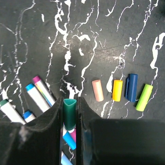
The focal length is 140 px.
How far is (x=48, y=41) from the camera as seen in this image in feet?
0.616

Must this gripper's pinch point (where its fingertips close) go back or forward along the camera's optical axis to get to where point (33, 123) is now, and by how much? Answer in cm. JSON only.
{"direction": "back", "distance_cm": 7.6}

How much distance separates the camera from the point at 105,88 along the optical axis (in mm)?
206

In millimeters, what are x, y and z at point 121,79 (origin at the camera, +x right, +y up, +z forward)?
(58, 4, 205)

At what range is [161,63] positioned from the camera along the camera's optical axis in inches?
8.05

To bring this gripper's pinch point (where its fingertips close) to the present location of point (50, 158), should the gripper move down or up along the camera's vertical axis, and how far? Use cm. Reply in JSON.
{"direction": "down", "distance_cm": 1.9}

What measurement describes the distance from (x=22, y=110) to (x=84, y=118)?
0.155 m

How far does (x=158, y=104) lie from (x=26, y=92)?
8.11 inches

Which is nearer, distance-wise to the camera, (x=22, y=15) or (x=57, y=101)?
(x=57, y=101)

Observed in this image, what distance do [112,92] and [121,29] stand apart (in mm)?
92

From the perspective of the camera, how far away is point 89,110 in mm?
100

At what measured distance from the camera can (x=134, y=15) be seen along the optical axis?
189 millimetres

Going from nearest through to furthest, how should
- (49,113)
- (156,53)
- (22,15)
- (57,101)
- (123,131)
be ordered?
(123,131)
(49,113)
(57,101)
(22,15)
(156,53)

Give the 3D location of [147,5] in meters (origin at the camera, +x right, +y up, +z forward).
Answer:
(0.090, 0.106, 0.187)

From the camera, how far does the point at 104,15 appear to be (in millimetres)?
186

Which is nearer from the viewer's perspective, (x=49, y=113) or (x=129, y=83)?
(x=49, y=113)

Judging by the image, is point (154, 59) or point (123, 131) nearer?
point (123, 131)

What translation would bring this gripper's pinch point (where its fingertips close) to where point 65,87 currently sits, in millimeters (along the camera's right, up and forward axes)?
(-13, 11, 53)

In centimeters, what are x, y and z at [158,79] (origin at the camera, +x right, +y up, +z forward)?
(11.7, 0.4, 20.9)

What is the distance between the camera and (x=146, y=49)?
19.9cm

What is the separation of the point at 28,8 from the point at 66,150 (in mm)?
222

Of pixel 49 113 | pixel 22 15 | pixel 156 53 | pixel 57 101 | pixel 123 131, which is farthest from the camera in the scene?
pixel 156 53

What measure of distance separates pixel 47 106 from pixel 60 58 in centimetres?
7.3

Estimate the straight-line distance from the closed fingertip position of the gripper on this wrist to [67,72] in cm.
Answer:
6.0

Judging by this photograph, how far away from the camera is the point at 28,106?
8.03 inches

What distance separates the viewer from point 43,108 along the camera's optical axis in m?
0.196

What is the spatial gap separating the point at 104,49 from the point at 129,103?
0.303 ft
